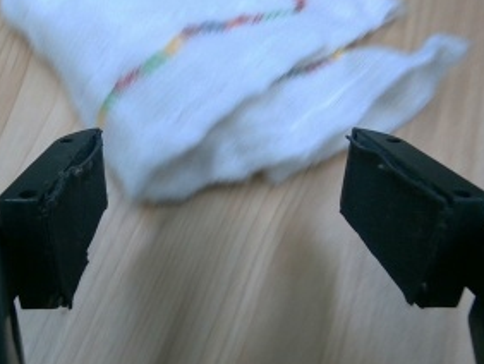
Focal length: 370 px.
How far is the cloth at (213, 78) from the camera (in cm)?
14.3
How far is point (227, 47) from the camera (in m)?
0.142
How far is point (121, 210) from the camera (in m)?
0.126
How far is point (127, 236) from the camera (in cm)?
12.1
